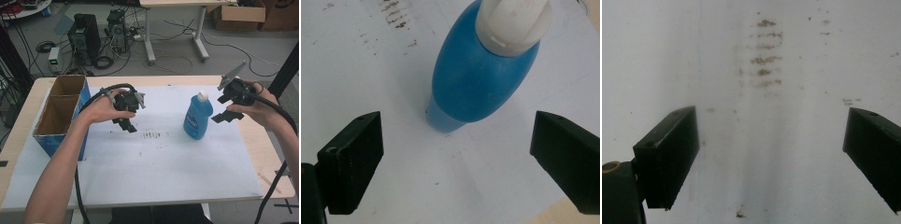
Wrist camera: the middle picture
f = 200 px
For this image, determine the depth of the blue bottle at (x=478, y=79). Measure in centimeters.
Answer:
The blue bottle at (x=478, y=79) sits about 10.7 cm away.
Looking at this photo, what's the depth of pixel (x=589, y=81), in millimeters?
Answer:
305 mm.
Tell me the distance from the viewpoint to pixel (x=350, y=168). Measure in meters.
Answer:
Its depth is about 0.066 m.
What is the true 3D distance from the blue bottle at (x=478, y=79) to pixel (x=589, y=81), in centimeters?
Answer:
Roughly 27.2 cm.
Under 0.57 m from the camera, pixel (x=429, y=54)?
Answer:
Yes
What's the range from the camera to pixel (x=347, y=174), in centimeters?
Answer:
It's roughly 6.5 cm from the lens.
